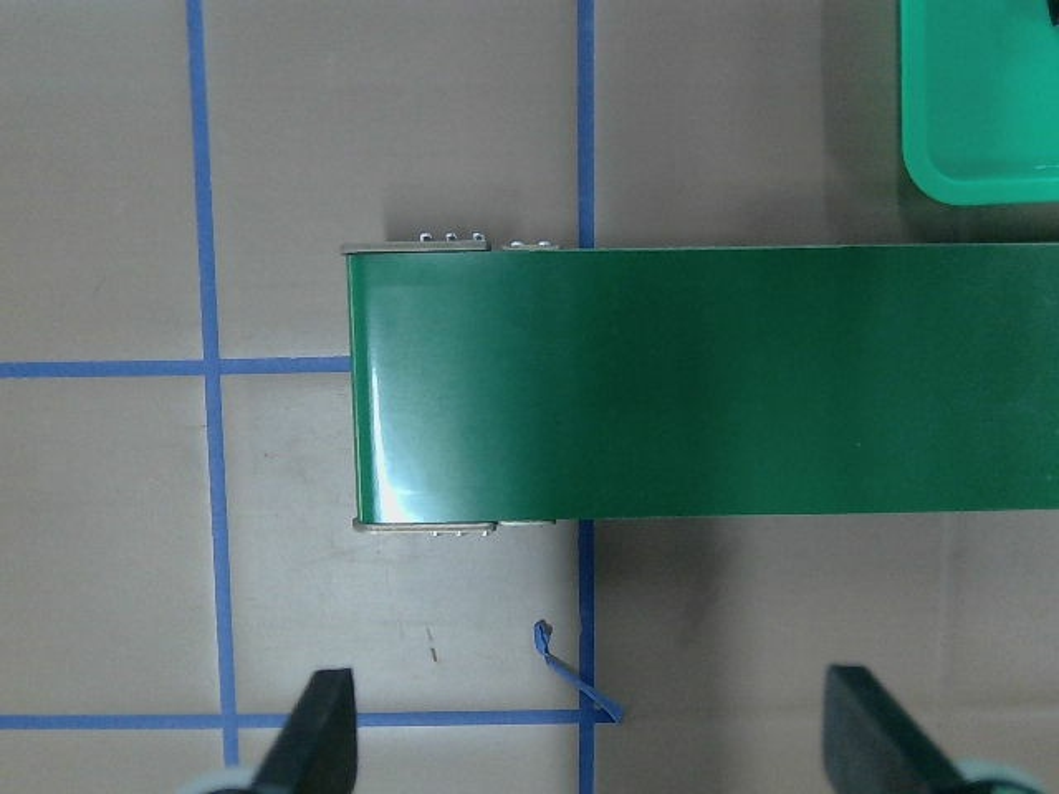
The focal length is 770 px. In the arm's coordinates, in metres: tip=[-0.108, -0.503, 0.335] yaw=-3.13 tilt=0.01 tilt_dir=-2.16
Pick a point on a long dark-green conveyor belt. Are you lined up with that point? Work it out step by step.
Long dark-green conveyor belt: at (710, 382)
Where the gripper would land: (553, 458)
Error right in the image ≈ 0.086 m
Error up in the image ≈ 0.042 m
Image right, in the arm's axes = (cos(yaw), sin(yaw)) = (cos(-3.13), sin(-3.13)) = (-1.000, -0.012)
Image up, in the arm's axes = (-sin(yaw), cos(yaw)) = (0.012, -1.000)
Move = error right * image right + error up * image up = 0.086 * (-1.000, -0.012) + 0.042 * (0.012, -1.000) = (-0.085, -0.043) m
New position = tip + move = (-0.108, -0.503) + (-0.085, -0.043) = (-0.193, -0.546) m
Length of the move = sqrt((-0.085)^2 + (-0.043)^2) = 0.095 m
Lined up (within 0.02 m)? 0.095 >= 0.02, so no
